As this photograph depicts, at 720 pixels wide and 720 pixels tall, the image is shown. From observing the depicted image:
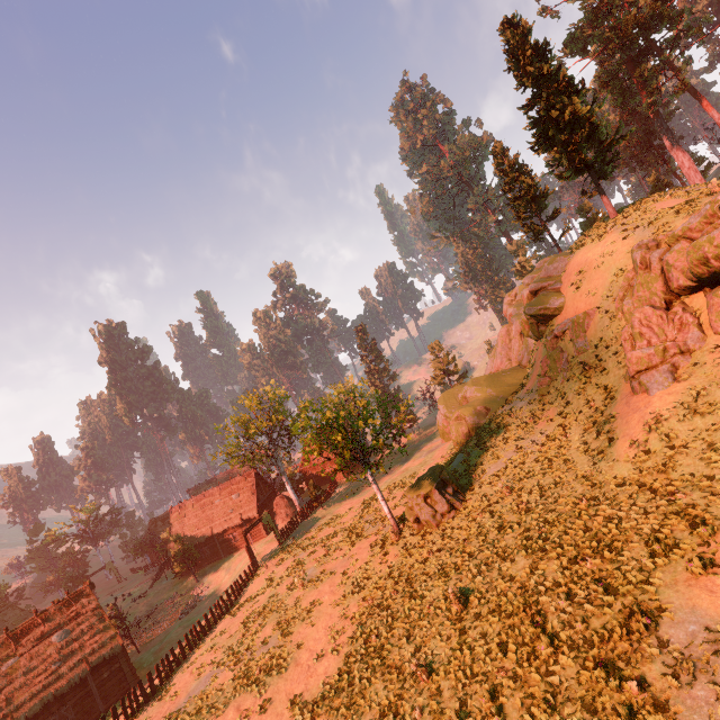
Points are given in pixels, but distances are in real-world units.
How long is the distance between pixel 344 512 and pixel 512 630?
2652cm

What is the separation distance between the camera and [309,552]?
29984 mm

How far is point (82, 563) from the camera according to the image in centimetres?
6116

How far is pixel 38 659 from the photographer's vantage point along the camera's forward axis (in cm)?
2539

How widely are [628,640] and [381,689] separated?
29.4 ft

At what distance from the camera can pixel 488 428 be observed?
28.0m

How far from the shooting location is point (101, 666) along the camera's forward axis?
86.6ft

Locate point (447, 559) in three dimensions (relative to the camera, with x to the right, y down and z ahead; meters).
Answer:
(4.25, 9.74, 17.56)

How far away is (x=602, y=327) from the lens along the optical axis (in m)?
20.5

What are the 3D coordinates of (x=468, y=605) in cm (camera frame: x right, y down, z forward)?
(419, 948, 1388)

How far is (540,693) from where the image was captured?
31.3 feet

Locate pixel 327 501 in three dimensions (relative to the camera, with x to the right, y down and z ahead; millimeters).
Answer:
(-4219, 18580, 47375)

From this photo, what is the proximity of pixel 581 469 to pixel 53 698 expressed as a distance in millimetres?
36156

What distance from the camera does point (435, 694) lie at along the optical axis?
11.6 m

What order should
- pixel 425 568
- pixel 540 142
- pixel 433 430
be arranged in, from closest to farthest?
pixel 425 568 < pixel 540 142 < pixel 433 430

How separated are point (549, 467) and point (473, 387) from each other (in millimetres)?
17985

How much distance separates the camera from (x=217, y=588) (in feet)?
126

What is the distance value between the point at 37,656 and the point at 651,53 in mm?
79268

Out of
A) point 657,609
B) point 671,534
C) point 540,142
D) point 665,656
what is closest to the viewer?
point 665,656

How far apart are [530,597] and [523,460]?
9269 mm

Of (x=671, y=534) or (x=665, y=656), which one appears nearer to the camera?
(x=665, y=656)

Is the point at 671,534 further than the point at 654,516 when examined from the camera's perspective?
No

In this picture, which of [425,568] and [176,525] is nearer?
[425,568]
